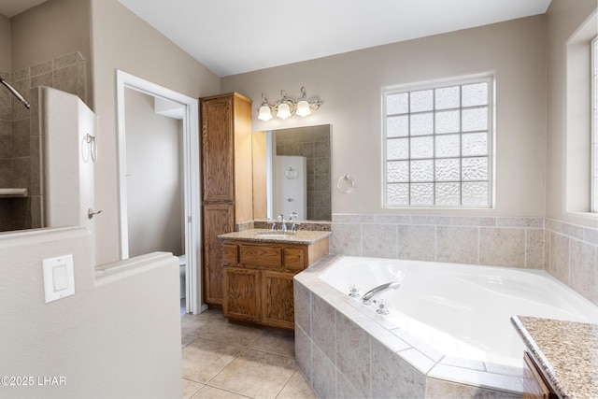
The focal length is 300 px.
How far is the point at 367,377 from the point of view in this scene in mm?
1404

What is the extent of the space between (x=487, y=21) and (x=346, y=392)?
9.31 feet

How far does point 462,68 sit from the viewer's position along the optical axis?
2.51 metres

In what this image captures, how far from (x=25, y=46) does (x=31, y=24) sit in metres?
0.18

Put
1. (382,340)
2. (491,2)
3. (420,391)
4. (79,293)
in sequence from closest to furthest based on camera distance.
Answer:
(79,293)
(420,391)
(382,340)
(491,2)

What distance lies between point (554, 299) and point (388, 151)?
163 centimetres

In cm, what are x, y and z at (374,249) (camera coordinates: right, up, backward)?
(70, -47, -280)

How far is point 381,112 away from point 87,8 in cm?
240

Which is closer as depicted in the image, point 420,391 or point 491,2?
point 420,391

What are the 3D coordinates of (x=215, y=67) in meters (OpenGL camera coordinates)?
(-0.90, 1.42, -3.24)

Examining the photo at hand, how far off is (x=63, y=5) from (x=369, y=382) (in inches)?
126

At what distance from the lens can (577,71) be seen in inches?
77.2

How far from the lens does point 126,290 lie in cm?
108

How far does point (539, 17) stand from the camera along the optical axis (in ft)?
7.48

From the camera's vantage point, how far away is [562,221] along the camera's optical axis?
2061 mm

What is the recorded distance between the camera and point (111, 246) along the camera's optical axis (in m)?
2.22

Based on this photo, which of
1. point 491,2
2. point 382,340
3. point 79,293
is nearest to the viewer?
point 79,293

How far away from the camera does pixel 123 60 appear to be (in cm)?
231

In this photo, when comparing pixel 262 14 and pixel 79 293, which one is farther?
pixel 262 14

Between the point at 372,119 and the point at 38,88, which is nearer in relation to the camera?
the point at 38,88

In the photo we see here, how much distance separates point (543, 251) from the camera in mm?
2330

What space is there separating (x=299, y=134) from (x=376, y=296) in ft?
6.08

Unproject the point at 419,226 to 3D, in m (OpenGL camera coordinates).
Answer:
(1.06, -0.24, -2.65)
